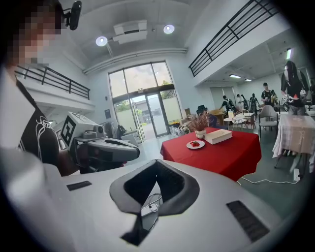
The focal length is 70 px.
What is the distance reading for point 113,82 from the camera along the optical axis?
345.7 cm

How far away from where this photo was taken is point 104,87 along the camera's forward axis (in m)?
3.199

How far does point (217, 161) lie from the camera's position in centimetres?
31.6

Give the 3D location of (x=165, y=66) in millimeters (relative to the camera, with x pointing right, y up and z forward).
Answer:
(516, 3488, 3831)

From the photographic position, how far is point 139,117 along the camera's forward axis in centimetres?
386.0

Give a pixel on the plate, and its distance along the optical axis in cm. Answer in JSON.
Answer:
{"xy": [195, 145], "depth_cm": 55.5}

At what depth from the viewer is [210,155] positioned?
15.14 inches

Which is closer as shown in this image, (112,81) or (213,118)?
(213,118)

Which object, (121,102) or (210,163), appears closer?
(210,163)

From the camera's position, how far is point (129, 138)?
123.69 inches

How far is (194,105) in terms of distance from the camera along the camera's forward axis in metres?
3.780

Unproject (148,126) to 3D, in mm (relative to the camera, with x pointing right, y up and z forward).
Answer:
(-520, -137, 3954)

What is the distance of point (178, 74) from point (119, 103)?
11.846 feet

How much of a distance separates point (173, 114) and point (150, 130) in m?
1.559

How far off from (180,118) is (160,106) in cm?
131.1

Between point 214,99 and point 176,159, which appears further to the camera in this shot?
point 214,99

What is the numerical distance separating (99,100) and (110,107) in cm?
75.9

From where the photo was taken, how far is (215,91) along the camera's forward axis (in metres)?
3.840
